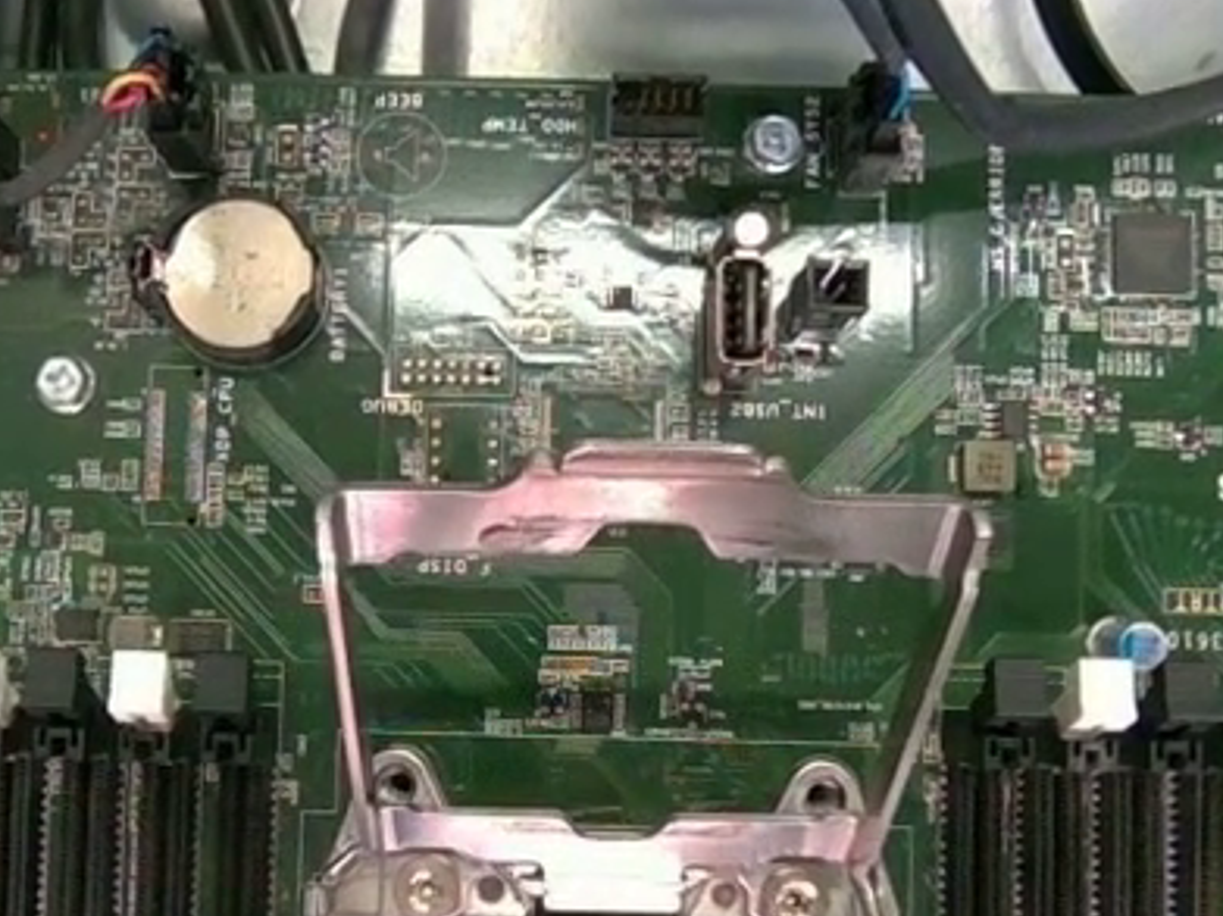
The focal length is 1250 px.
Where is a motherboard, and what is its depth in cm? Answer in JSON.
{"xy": [1205, 367], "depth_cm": 16.6}
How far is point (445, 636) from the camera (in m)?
0.164
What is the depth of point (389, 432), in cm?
16.6
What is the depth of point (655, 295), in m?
0.167
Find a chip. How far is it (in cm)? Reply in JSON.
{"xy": [1152, 261], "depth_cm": 16.6}
